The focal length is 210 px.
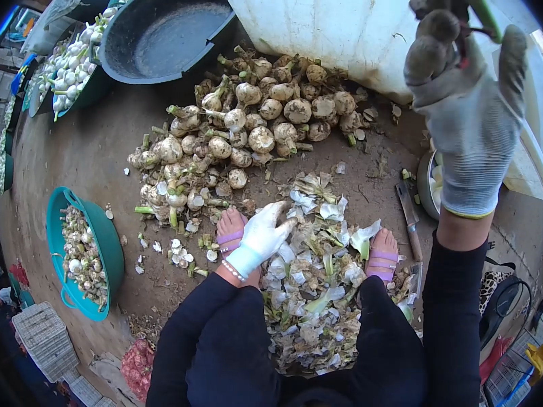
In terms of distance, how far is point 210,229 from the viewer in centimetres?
58.8

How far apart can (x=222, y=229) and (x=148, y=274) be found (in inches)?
16.29

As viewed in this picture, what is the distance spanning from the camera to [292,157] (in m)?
0.530

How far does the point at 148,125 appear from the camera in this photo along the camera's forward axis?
0.624 meters

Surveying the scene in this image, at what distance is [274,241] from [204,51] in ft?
1.518

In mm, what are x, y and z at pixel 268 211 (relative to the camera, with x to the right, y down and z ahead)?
(-5, 14, 379)

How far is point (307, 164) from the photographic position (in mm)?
525

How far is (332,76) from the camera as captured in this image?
427 millimetres

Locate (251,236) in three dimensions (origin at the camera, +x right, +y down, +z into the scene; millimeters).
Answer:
(-35, 58, 366)

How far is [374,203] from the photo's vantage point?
0.514 meters

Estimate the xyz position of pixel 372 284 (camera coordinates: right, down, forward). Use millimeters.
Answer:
(231, 185, 413)

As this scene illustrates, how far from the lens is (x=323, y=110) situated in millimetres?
424

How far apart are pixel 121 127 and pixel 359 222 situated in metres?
0.881

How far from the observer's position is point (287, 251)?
51.1 centimetres

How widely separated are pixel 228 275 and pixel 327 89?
0.463 meters

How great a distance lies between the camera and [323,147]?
0.516 m

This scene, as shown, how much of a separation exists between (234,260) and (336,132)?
399mm

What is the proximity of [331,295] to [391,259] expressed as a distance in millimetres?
192
